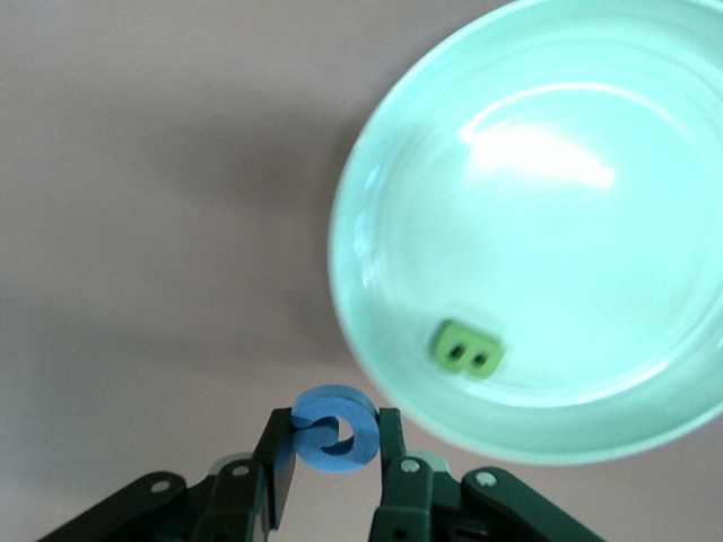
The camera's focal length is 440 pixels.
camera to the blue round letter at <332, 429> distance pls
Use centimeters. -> Looks like 14.9 centimeters.
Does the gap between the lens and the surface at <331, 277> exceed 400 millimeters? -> no
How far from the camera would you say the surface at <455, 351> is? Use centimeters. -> Estimated at 20.9 centimeters.
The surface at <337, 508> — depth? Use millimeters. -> I'd estimate 252 millimeters.
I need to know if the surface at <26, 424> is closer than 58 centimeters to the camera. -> yes
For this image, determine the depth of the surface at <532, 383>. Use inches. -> Roughly 8.3 inches from the viewpoint.
